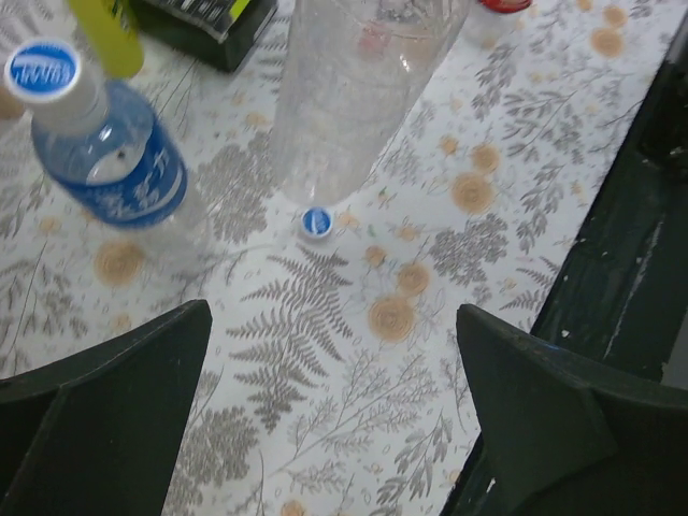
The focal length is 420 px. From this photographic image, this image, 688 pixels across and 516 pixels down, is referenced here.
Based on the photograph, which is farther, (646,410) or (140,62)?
(140,62)

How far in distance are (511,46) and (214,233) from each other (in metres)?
0.374

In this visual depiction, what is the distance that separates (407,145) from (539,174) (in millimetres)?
136

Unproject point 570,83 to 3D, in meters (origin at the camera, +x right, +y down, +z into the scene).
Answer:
(0.254, -0.193, 0.452)

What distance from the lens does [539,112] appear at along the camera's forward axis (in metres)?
0.438

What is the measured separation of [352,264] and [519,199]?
0.180m

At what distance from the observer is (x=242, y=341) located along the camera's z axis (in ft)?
1.151

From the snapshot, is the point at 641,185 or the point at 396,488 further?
the point at 641,185

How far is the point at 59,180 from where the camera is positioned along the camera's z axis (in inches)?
8.20

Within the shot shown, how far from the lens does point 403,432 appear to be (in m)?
0.346

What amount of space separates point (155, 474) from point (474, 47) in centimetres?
48.6

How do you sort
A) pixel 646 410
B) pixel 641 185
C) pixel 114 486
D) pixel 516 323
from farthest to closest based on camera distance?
1. pixel 641 185
2. pixel 516 323
3. pixel 114 486
4. pixel 646 410

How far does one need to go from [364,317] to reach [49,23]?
41.5cm

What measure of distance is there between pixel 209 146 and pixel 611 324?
1.344ft

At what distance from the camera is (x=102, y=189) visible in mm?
210

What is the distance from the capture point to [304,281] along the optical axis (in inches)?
14.51

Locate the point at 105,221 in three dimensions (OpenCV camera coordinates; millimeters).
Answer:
(-138, -24, 251)

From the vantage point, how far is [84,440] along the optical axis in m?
0.081

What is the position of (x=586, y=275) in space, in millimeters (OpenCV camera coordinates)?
(241, 13, 402)

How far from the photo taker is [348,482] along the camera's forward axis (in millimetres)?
333

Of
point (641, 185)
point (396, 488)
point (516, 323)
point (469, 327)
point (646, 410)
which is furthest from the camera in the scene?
point (641, 185)

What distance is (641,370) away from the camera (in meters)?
0.380

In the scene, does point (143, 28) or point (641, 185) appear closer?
point (143, 28)
